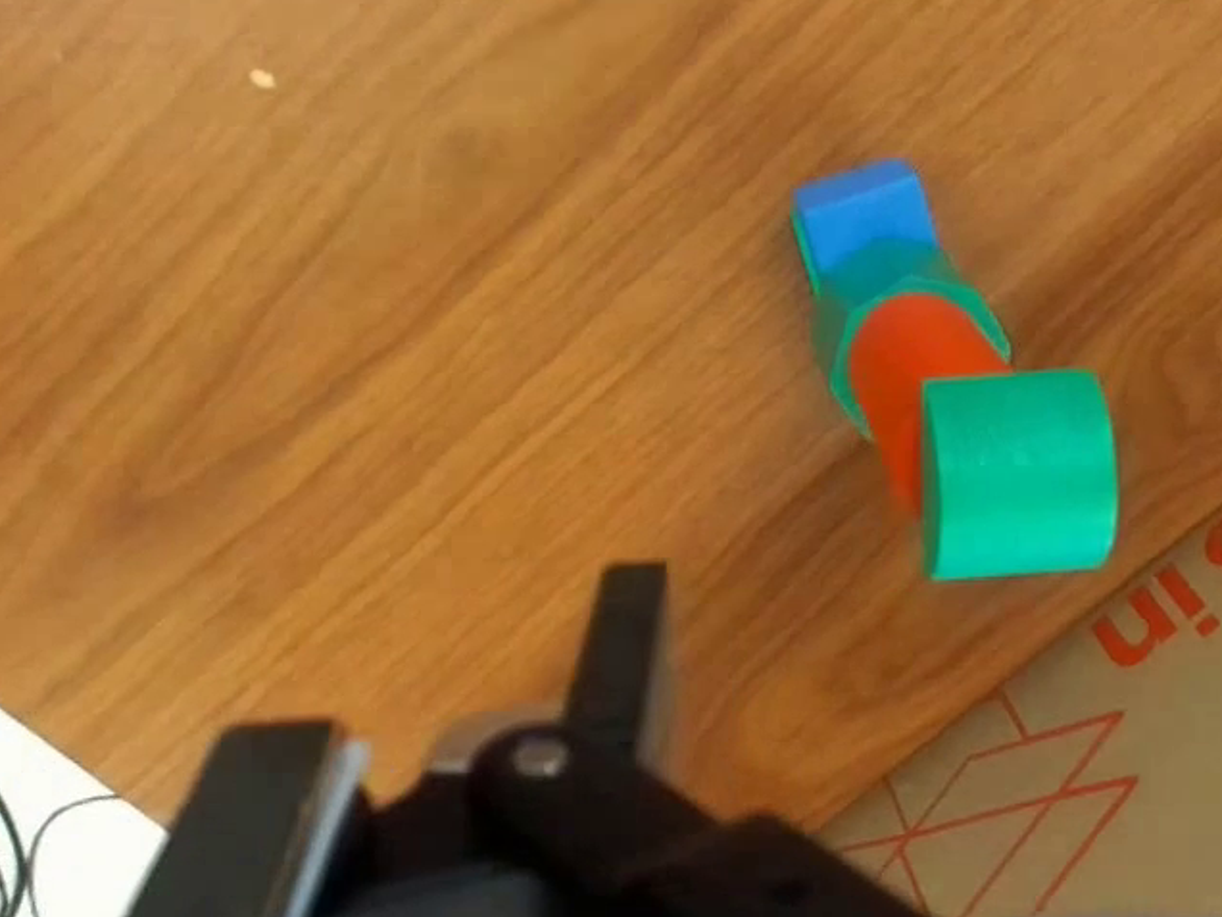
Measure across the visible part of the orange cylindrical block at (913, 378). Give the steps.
Physical size ≈ 3.2 cm
Endpoints: (874, 443), (957, 307)
Size in pixels = √((957 − 874)² + (443 − 307)²) = 159 px
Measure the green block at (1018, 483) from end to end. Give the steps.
Physical size ≈ 3.3 cm
Endpoints: (1010, 373), (1025, 574)
Size in pixels = √((1025 − 1010)² + (574 − 373)²) = 202 px
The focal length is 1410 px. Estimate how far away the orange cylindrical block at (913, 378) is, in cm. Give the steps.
Depth = focal length × physical size ÷ size in pixels = 1410 × 3.2 ÷ 159 = 28.4 cm
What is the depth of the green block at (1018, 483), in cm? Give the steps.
Depth = focal length × physical size ÷ size in pixels = 1410 × 3.3 ÷ 202 = 23.0 cm
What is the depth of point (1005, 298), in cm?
38.8
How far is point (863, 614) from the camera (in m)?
0.417
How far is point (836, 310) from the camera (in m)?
0.314
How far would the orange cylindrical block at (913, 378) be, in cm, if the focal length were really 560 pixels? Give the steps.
Depth = focal length × physical size ÷ size in pixels = 560 × 3.2 ÷ 159 = 11.3 cm
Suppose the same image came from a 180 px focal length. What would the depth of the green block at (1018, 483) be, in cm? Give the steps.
Depth = focal length × physical size ÷ size in pixels = 180 × 3.3 ÷ 202 = 2.9 cm
